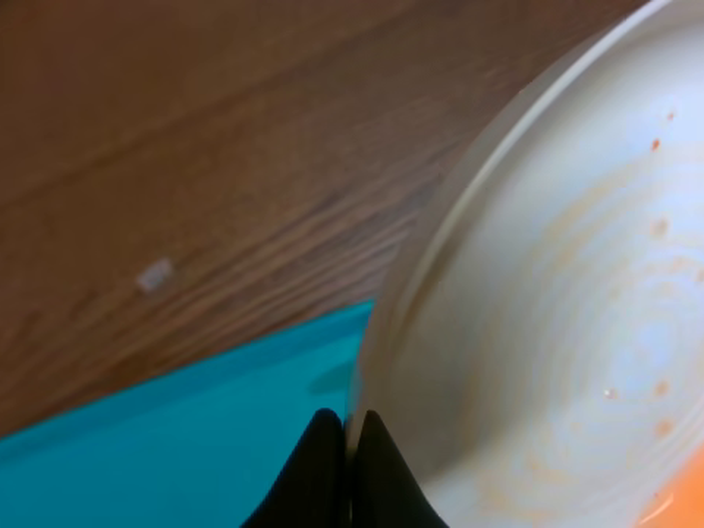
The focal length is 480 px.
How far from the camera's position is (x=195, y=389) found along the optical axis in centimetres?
29.7

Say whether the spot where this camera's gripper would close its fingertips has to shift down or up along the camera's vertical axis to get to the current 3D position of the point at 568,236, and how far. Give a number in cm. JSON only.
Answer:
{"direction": "up", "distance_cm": 4.0}

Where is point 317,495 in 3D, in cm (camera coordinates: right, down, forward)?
(-0.5, 3.0, 6.2)

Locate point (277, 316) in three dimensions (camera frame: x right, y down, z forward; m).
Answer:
(-0.046, 0.033, 0.299)

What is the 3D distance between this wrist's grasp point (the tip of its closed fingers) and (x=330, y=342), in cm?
19.3

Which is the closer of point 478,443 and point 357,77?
point 478,443

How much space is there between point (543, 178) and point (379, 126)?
8.77 inches

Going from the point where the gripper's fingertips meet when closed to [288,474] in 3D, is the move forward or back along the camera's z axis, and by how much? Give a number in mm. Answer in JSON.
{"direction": "back", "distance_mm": 28}

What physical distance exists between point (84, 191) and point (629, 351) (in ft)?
1.136

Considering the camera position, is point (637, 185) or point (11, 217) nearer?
point (637, 185)

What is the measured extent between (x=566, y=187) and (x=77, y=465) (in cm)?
33.9

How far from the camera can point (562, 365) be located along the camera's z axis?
10.8 cm

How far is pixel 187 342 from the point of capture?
30.7 cm

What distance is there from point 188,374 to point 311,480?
256 mm

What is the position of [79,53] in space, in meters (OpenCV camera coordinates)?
(-0.202, -0.157, 0.350)

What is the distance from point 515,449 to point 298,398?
193 mm

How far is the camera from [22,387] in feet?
1.059

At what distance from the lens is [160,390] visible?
301 millimetres

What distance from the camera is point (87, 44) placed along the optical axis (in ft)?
1.146

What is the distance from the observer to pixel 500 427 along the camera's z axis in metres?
0.108

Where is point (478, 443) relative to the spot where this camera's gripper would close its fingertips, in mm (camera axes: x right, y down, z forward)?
(31, 7, 13)

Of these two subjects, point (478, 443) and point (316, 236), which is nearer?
point (478, 443)

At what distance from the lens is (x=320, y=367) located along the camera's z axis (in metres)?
0.287

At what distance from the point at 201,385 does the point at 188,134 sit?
16.9cm

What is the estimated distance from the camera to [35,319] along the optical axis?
32.8 centimetres
